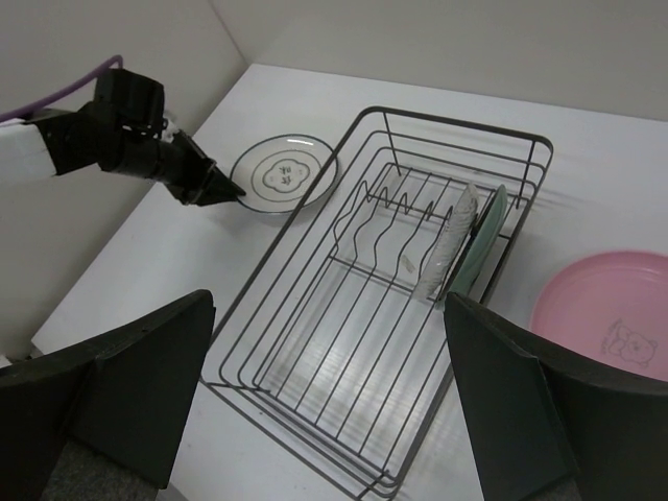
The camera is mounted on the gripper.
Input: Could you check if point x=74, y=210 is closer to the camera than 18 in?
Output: no
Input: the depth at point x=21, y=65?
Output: I'd estimate 23.5 in.
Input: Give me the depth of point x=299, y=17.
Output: I'd say 27.6 in.
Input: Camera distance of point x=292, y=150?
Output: The depth is 28.3 in.
